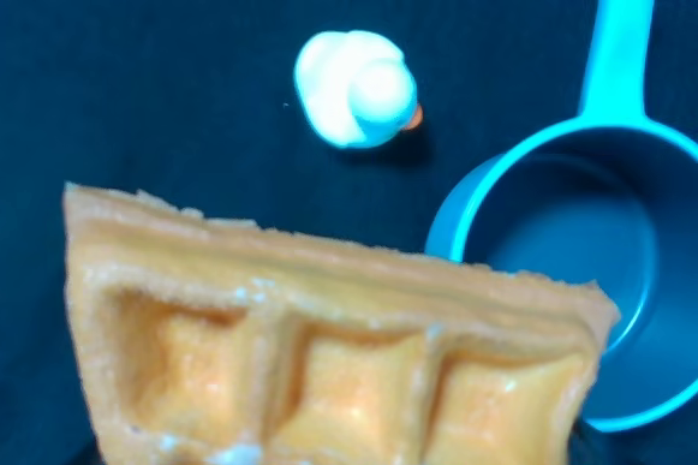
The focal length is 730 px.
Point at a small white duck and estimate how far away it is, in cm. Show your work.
Pixel: (356, 88)
Endpoints: (331, 32), (380, 144)
Size in pixels = √((380 - 331)² + (144 - 32)²) = 122 px
Physical size ≈ 4.9 cm
Depth = focal length · physical size / size in pixels = 730 · 4.9 / 122 = 29.3 cm
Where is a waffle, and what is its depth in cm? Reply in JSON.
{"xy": [326, 398], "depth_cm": 10.0}
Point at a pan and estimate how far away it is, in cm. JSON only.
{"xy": [578, 234], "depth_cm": 32.2}
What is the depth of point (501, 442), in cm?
10.4
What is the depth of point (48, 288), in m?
0.306
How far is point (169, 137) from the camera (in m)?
0.307
